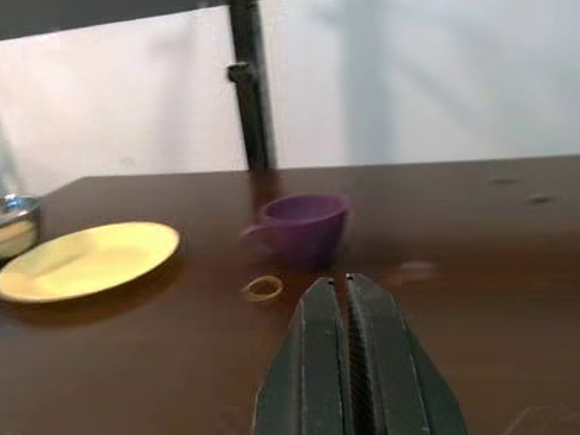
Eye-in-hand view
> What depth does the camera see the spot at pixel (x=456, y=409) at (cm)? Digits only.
7.2
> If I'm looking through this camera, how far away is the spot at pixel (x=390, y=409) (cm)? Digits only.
6.9
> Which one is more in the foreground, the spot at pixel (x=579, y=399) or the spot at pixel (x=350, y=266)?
spot at pixel (x=579, y=399)
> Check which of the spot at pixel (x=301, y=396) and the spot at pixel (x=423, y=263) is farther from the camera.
spot at pixel (x=423, y=263)
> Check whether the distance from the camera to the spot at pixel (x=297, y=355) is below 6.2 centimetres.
No.
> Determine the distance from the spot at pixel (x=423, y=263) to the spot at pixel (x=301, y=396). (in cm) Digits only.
41.5
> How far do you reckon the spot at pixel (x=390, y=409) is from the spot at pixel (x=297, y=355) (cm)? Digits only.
1.7
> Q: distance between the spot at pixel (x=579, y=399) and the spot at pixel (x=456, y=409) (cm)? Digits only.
26.9
